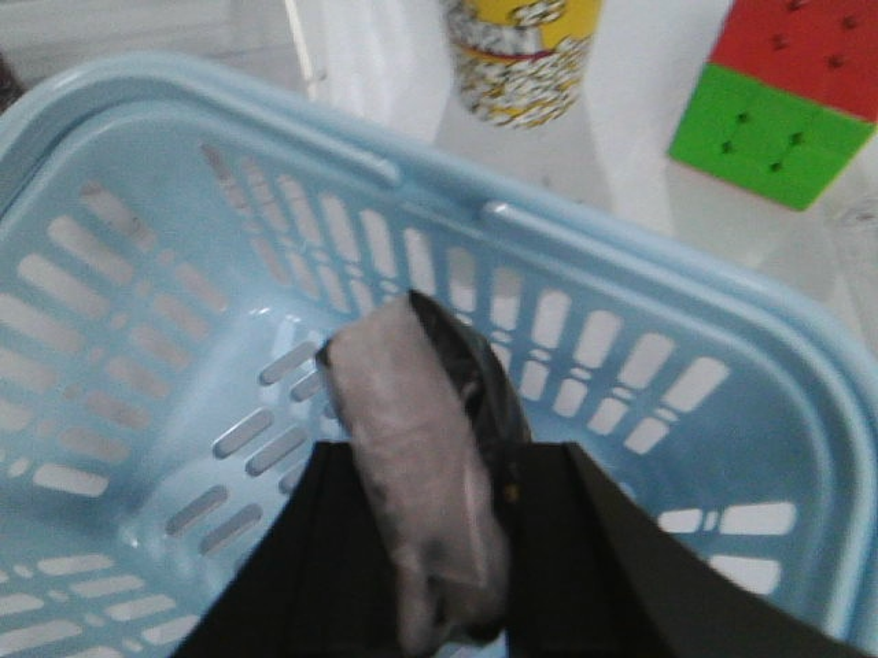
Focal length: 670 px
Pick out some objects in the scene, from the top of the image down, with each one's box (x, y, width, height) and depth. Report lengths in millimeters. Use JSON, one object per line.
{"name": "yellow can", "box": [446, 0, 155, 127], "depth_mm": 382}
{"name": "red block", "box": [711, 0, 167, 122], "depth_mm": 347}
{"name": "light blue plastic basket", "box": [0, 55, 878, 603], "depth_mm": 321}
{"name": "green block", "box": [669, 64, 206, 146], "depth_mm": 373}

